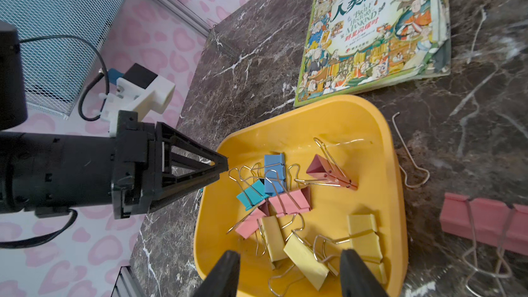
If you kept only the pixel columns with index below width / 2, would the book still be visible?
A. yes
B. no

B

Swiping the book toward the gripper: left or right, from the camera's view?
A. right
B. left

B

